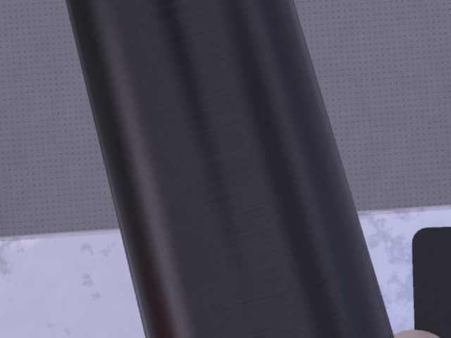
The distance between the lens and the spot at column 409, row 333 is 67.0 cm.
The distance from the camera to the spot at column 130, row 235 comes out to 25.9 cm.
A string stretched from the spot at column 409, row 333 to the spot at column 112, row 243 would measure 19.9 cm.
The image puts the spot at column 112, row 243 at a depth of 68.5 cm.
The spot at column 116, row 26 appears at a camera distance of 26.1 cm.
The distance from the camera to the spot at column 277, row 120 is 25.2 cm.
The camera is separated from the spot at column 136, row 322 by 68.5 cm.
